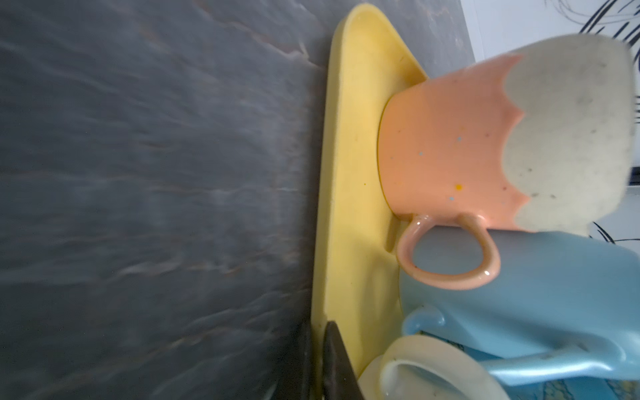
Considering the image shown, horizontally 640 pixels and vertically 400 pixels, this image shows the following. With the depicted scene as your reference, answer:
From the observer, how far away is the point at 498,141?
0.286 feet

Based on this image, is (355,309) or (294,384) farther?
(355,309)

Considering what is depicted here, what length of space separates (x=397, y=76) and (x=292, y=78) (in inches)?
3.14

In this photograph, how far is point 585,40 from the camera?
80 mm

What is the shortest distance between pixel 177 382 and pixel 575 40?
17.0 cm

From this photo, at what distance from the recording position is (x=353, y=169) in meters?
0.110

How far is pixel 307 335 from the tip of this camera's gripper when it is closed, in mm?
14

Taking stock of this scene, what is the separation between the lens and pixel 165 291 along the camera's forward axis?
6.3cm

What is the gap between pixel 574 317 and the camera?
8.3 cm

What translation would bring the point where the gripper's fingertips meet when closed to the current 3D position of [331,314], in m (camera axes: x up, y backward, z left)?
(0.005, -0.005, -0.007)

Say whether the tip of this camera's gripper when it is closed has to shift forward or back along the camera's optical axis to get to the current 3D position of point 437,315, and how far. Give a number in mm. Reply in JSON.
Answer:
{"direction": "forward", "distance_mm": 18}

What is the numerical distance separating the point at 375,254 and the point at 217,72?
105 mm

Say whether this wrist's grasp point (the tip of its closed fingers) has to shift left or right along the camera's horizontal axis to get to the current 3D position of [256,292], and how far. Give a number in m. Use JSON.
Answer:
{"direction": "left", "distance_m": 0.022}

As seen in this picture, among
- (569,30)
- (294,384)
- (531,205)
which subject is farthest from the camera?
(569,30)

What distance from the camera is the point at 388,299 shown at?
0.426 ft

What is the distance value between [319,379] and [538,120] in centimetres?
11.5

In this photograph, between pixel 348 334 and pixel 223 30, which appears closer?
pixel 223 30

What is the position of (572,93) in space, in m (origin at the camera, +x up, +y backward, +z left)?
(0.035, -0.075, -0.085)

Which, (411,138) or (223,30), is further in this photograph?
(411,138)

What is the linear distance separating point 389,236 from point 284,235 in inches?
2.79

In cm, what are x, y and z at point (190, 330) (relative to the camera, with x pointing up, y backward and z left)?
(-3.6, -6.7, 3.8)

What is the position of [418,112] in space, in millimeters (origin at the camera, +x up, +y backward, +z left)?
(42, -111, -50)

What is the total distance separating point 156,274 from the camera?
6.1 cm

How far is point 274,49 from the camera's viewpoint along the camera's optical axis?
0.088 metres

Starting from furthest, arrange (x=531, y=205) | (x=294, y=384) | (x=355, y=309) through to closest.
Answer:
(x=355, y=309) > (x=531, y=205) > (x=294, y=384)

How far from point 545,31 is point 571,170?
42.1 centimetres

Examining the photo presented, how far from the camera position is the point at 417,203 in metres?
0.120
